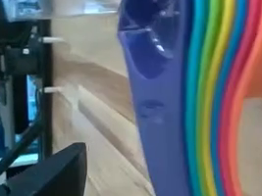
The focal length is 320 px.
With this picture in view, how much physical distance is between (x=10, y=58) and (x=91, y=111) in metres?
0.320

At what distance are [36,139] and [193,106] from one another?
70.2cm

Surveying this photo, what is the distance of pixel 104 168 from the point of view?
0.416 metres

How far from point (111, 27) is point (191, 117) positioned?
0.272m

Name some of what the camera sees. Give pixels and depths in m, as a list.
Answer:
- stacked handles [197,179]: 0.114 m

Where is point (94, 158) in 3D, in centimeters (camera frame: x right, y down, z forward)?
(-5.1, 8.6, 45.5)

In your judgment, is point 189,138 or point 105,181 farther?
point 105,181

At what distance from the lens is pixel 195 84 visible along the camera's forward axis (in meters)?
0.108

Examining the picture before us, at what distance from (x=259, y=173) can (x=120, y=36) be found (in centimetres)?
10.5

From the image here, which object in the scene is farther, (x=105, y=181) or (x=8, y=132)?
(x=8, y=132)

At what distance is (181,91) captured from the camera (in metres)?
0.110

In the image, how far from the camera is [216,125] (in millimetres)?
109

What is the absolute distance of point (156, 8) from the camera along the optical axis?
0.455ft

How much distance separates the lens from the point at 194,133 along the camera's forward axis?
0.111 m

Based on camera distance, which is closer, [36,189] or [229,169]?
[36,189]

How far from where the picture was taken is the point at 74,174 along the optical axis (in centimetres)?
9.3

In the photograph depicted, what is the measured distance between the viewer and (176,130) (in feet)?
0.376

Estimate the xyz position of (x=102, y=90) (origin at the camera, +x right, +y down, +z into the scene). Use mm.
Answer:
(-35, -9, 406)
